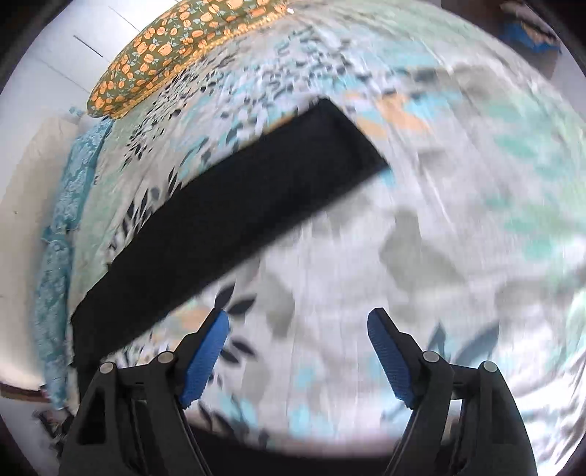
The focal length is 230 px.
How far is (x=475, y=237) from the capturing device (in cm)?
14.4

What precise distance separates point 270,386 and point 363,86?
355 millimetres

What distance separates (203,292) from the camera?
9.67 inches

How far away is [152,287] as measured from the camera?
289 mm

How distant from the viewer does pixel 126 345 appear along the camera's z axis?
0.30m

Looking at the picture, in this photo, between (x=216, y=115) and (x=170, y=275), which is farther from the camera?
(x=216, y=115)

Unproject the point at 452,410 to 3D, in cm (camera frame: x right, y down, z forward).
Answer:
(12.6, 12.8, 11.4)

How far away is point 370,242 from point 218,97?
1.300ft

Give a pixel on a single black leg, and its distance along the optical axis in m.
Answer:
(234,223), 0.246 m

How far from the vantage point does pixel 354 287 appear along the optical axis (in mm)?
180

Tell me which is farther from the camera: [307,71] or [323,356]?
[307,71]

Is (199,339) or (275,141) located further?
(275,141)

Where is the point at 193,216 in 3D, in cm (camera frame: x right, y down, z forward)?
(-14.0, -4.8, 28.1)

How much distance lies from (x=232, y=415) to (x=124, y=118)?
1285mm

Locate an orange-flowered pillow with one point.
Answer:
(176,44)

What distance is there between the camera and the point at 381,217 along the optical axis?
0.18 meters

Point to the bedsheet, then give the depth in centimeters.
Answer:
[458, 220], 15.4 centimeters

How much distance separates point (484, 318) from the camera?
0.12 metres

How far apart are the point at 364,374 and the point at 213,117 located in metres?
0.43

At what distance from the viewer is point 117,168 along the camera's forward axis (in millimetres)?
540
